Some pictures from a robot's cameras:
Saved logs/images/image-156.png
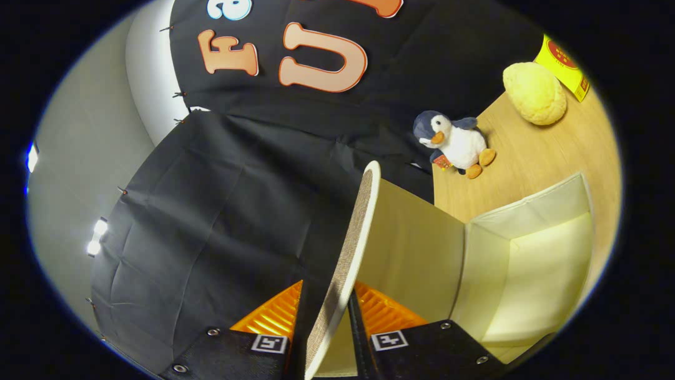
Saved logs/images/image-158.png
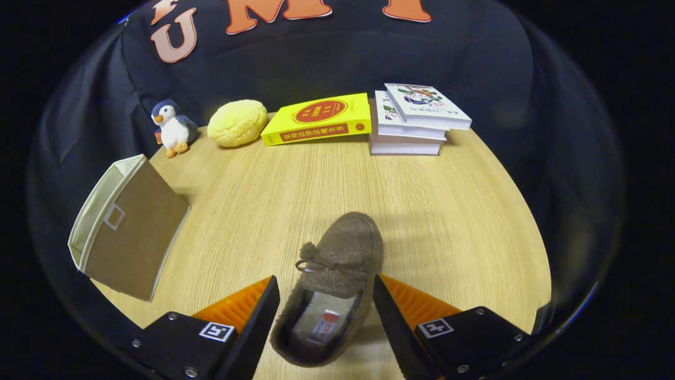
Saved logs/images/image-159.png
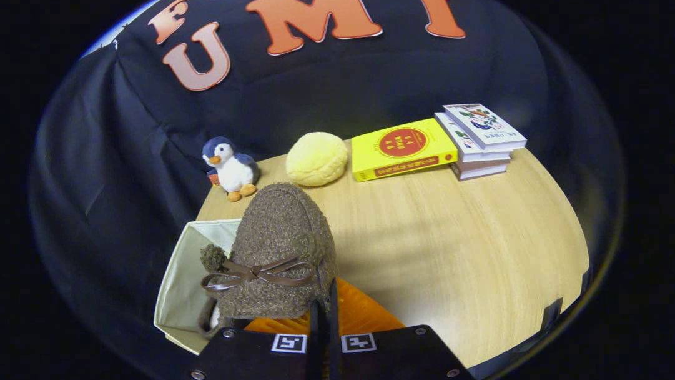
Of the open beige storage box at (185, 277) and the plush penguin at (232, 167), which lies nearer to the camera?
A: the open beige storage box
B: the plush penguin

A: the open beige storage box

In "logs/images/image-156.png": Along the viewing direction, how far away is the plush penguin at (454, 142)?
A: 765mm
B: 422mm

B: 422mm

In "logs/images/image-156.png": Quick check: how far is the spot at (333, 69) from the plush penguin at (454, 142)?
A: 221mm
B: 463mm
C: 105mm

B: 463mm

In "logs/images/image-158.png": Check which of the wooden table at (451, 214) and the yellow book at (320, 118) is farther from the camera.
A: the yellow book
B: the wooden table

A: the yellow book

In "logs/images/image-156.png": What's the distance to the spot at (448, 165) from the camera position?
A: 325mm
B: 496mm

B: 496mm

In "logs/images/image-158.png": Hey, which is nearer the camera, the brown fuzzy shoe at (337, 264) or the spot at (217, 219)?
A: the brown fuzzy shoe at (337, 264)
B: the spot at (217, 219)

A: the brown fuzzy shoe at (337, 264)

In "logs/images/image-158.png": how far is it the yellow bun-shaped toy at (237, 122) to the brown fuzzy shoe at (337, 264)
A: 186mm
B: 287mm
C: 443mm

C: 443mm

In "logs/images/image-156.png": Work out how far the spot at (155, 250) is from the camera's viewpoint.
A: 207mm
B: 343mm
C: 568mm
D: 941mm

C: 568mm

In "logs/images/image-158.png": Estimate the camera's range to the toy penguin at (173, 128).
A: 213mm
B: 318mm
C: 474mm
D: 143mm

C: 474mm

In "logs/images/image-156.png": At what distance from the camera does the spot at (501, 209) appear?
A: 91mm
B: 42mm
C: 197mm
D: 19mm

C: 197mm

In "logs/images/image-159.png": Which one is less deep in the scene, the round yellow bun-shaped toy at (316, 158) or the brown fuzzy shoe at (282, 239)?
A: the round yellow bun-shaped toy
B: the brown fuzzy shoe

B: the brown fuzzy shoe

